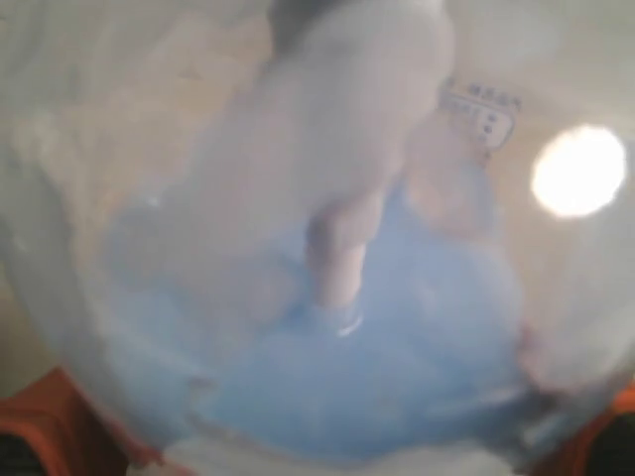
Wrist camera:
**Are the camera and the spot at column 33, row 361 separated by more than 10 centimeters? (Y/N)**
Y

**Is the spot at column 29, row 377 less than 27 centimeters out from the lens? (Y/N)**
Y

